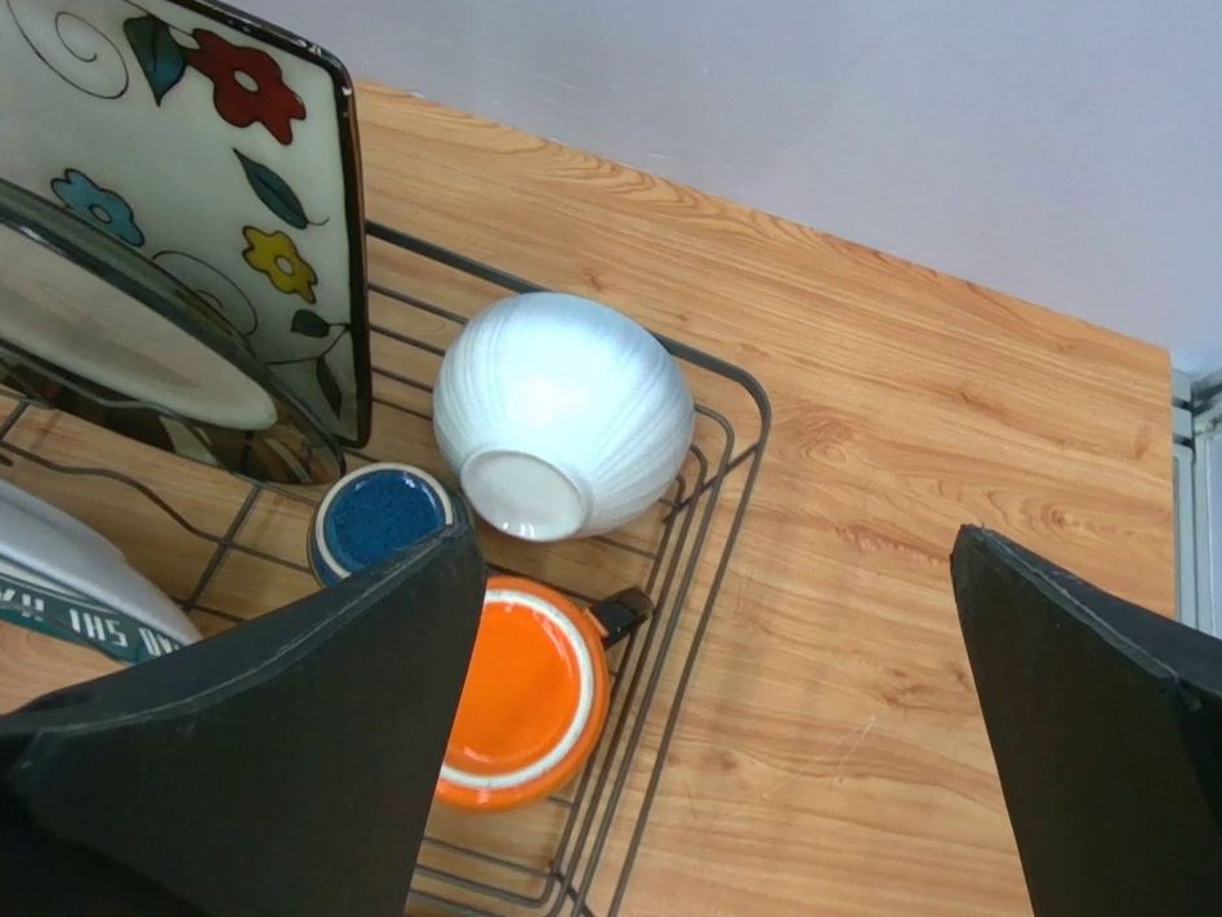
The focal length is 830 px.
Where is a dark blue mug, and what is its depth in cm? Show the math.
Location: (377, 521)
Opposite edges: (308, 547), (436, 480)
Size in pixels = sqrt((436 - 308)**2 + (547 - 480)**2) = 144 px
True size ~ 5.2 cm
Distance from the camera = focal length * true size / size in pixels = 830 * 5.2 / 144 = 30.0 cm
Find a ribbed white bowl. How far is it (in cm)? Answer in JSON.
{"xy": [558, 414], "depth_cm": 33.0}
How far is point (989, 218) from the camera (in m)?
0.508
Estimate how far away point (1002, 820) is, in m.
0.438
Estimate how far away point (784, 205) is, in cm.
53.2
